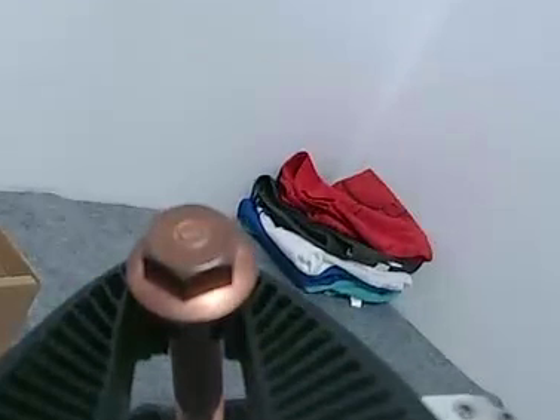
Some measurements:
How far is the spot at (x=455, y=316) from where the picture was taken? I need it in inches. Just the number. 29.1
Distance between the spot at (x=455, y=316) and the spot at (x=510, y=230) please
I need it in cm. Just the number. 10.7
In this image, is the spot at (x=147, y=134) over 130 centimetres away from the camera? no
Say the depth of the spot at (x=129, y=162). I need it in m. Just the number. 0.676
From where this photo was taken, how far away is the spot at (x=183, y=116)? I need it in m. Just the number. 0.678
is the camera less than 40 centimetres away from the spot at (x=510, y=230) no
